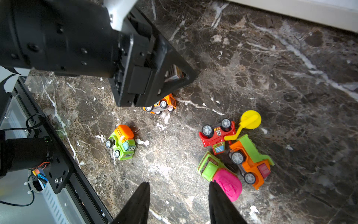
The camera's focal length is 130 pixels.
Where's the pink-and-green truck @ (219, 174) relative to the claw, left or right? Right, that's it.
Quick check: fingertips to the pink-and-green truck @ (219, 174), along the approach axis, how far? 35 millimetres more.
